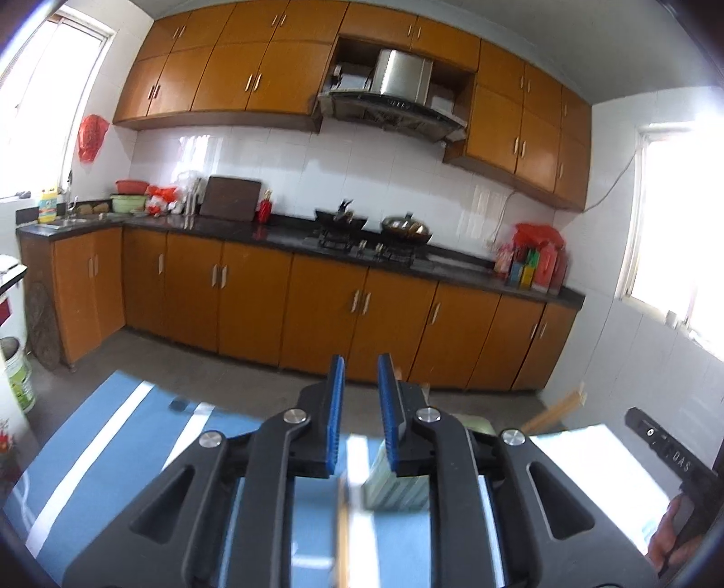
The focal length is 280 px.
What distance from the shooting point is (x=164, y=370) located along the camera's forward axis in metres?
1.245

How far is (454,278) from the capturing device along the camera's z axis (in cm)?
143.3

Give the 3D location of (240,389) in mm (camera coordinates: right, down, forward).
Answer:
(-653, 506, 1341)

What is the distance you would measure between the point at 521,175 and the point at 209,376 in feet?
7.450

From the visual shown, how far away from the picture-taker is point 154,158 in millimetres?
1603

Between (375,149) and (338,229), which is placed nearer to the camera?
(338,229)

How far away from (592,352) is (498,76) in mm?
1959

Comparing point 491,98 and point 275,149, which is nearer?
point 491,98

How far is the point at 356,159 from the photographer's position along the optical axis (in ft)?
5.759

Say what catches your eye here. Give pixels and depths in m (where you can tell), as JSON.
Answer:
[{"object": "stove", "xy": [362, 244], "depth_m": 1.557}, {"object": "pale green basket", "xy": [398, 491], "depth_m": 0.271}, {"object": "blue striped cloth", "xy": [113, 457]}]

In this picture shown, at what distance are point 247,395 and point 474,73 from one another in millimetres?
2385

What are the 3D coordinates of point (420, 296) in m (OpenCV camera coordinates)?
(0.314, 0.003, 1.452)

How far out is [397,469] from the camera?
0.065m

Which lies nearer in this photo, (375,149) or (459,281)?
(459,281)

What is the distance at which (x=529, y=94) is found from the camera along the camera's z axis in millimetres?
1287

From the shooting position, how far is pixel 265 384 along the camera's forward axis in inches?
56.69

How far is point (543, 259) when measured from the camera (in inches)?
65.38

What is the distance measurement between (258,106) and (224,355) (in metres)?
1.532
